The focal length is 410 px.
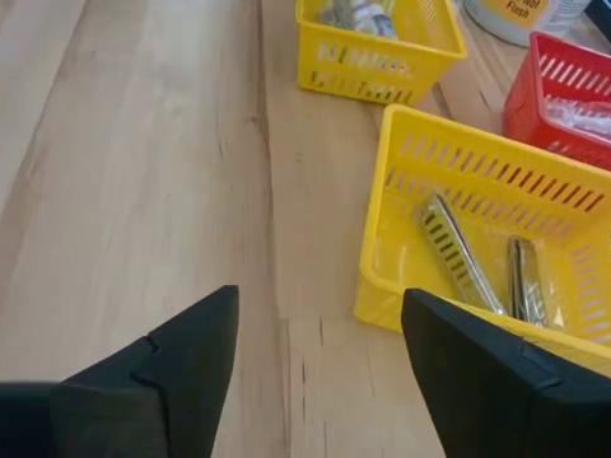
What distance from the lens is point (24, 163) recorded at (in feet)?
0.720

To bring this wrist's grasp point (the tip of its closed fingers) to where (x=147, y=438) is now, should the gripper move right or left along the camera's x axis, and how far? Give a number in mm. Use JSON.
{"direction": "left", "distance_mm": 27}

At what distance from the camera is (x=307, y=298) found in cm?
21.1

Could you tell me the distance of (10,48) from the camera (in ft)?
0.874

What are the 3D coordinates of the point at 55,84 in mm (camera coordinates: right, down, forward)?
(-159, -92, 257)

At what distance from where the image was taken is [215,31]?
1.064 ft

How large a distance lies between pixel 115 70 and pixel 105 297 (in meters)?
0.167

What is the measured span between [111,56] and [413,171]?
0.719ft

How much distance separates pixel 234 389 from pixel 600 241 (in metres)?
0.217

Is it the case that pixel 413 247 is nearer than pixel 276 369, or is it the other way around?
pixel 276 369

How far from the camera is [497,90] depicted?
0.359m

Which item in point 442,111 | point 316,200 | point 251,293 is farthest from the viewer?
point 442,111

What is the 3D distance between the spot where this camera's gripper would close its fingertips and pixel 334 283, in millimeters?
111

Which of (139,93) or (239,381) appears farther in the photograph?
(139,93)

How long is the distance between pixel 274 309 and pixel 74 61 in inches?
8.60

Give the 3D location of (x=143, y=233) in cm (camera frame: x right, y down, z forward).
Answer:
(-8.4, 0.2, 21.1)

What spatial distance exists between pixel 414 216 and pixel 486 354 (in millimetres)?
188

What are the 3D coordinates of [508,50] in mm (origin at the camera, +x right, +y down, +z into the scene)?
(196, -173, 406)

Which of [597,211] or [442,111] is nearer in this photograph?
[597,211]

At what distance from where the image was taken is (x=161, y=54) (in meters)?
0.295

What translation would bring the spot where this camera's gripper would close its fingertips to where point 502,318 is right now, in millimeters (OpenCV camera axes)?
(69, 15, 51)

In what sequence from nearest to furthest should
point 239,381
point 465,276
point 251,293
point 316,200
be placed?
point 239,381 < point 251,293 < point 465,276 < point 316,200

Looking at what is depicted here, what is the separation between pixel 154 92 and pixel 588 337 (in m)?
0.294

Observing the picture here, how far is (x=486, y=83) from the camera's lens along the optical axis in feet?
1.193

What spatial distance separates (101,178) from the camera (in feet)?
0.736

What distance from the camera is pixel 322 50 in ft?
0.885

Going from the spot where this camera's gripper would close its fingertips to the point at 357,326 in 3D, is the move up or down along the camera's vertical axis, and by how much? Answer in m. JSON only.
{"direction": "down", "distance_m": 0.029}
